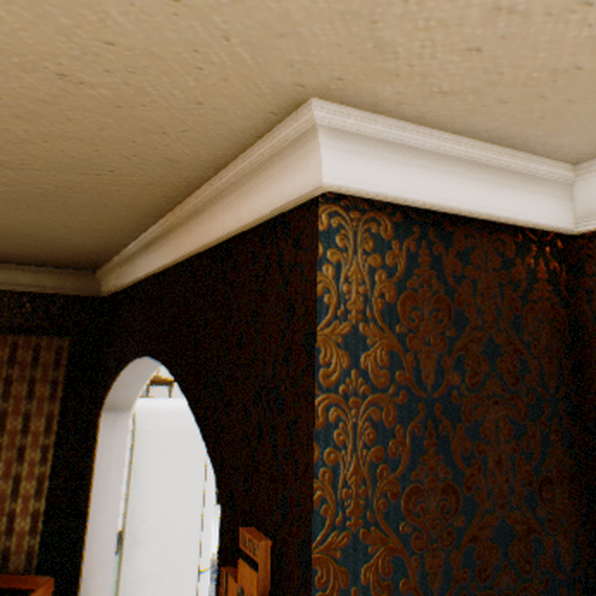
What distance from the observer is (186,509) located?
5.20 metres

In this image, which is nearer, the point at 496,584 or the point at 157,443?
the point at 496,584

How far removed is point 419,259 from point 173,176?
3.41ft

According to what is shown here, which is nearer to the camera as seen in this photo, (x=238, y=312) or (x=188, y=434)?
(x=238, y=312)

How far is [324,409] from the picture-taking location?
1576 mm

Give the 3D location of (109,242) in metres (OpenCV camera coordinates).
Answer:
(-1.25, -0.38, 3.61)

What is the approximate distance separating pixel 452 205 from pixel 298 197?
0.49m

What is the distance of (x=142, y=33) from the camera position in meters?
1.13

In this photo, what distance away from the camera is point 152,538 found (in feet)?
16.6

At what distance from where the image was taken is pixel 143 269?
3572 mm

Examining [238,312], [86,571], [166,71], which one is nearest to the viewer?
[166,71]

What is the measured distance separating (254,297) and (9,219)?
184 centimetres

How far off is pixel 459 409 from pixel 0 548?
4.37 metres

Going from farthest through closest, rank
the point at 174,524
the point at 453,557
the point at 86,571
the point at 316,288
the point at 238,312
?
1. the point at 174,524
2. the point at 86,571
3. the point at 238,312
4. the point at 453,557
5. the point at 316,288

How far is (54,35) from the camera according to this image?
115 cm

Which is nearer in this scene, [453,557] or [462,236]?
[453,557]

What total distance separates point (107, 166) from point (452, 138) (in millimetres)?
1278

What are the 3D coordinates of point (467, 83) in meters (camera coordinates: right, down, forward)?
(0.43, -0.54, 1.33)

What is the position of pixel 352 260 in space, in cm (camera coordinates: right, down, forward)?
(16, -12, 165)

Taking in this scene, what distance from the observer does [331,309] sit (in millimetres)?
1608

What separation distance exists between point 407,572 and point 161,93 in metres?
1.46

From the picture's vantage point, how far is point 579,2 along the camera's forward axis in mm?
992

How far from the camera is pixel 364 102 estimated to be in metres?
1.45
